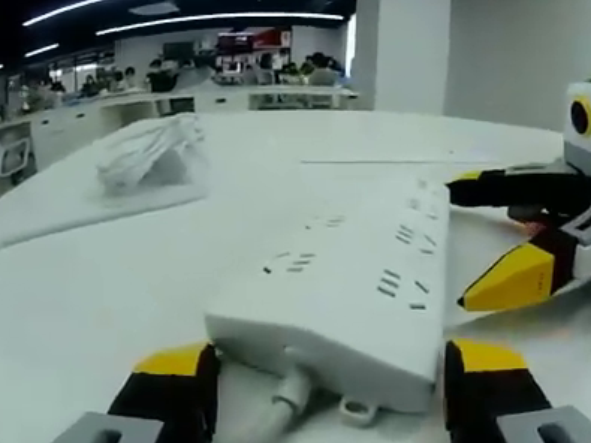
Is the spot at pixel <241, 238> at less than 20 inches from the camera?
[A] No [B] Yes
B
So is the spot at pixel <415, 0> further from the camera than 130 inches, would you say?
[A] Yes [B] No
B
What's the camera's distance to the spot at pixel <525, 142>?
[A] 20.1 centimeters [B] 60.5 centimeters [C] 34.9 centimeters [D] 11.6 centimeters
B
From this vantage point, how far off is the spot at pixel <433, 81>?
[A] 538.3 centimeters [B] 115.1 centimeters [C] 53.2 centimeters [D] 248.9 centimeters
D
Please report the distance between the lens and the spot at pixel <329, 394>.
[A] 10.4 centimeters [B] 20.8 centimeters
A
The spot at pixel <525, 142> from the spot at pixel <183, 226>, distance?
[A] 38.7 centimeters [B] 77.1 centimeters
B
